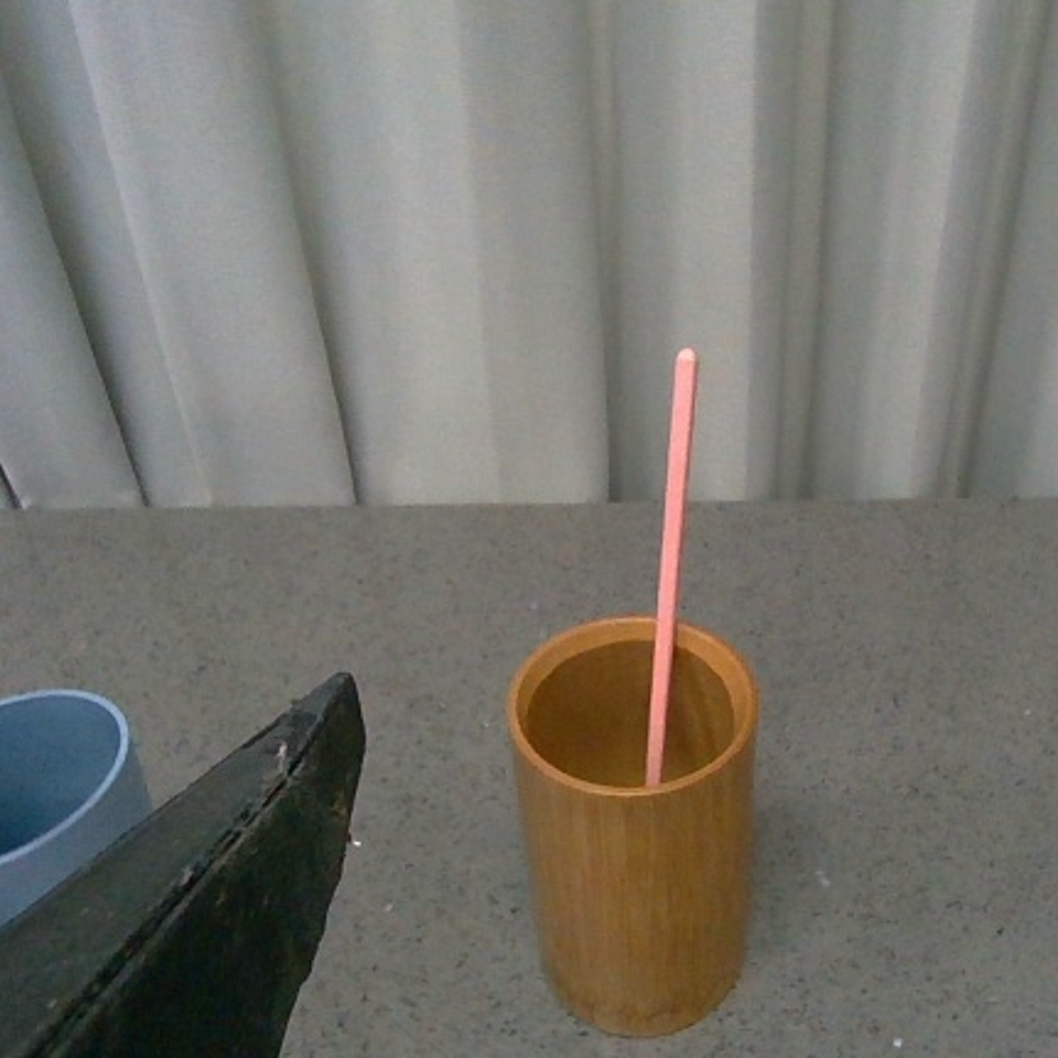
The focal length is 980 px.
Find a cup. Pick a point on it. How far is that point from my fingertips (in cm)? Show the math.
Where the fingertips would meet: at (743, 700), depth ≈ 10.0 cm
Cup: at (641, 872), depth ≈ 29.8 cm
Forward = object depth - fingertip depth = 29.8 - 10.0 = 19.8 cm
Right of the fingertips ≈ -1.5 cm
Down from the fingertips ≈ 9.7 cm
Total distance = √(forward² + right² + down²) = √(19.8² + (-1.5)² + 9.7²) = 22.1 cm
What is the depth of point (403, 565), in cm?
59.6
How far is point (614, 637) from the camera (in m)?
0.346
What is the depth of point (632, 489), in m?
0.692
